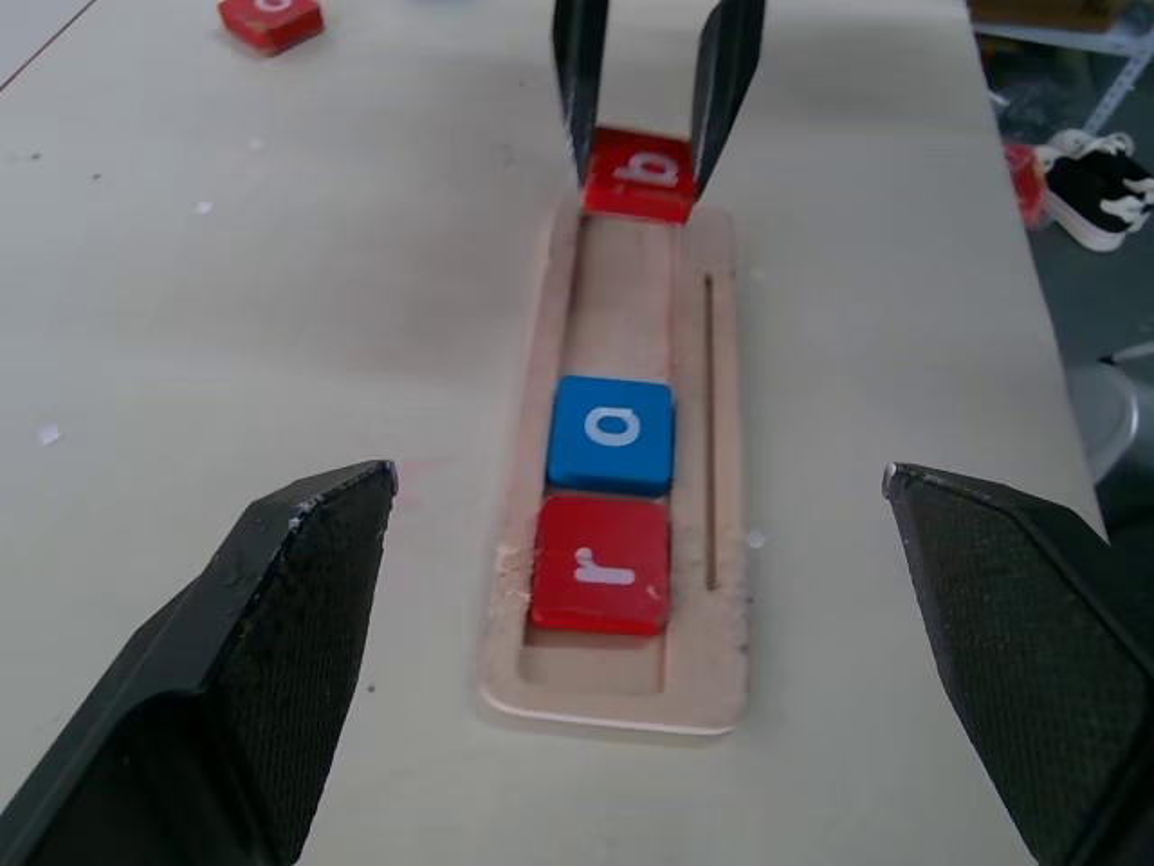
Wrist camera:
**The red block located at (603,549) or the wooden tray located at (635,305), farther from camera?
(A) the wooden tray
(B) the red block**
A

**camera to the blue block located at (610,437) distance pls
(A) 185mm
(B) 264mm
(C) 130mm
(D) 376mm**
A

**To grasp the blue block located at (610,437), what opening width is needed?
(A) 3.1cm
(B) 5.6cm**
A

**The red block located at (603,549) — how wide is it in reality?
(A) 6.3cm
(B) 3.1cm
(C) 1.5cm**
B

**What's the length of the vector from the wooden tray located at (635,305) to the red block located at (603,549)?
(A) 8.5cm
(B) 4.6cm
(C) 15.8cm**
A

